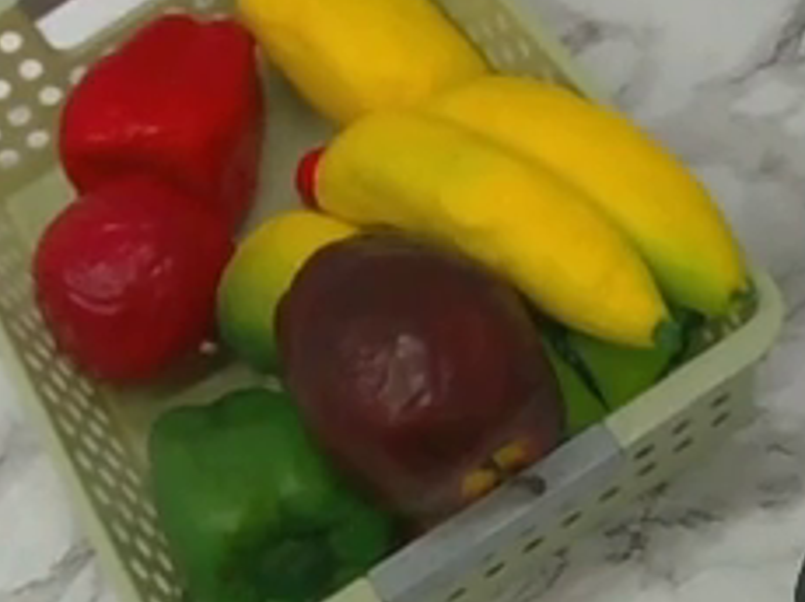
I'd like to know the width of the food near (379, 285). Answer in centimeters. The true width of the food near (379, 285) is 6.7 cm.
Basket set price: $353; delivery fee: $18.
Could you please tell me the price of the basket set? The basket set costs $353.
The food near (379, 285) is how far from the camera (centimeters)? Looking through the camera, the food near (379, 285) is about 37.0 cm away.
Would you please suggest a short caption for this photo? Colourful produce in a basket
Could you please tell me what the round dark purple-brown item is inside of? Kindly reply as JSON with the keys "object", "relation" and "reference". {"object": "round dark purple-brown item", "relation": "in", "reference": "pale green basket"}
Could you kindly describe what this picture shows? A pale green plastic basket on a marble-patterned surface holds yellow bananas, red and green bell peppers, and other fruit-like items, some of which may be artificial.
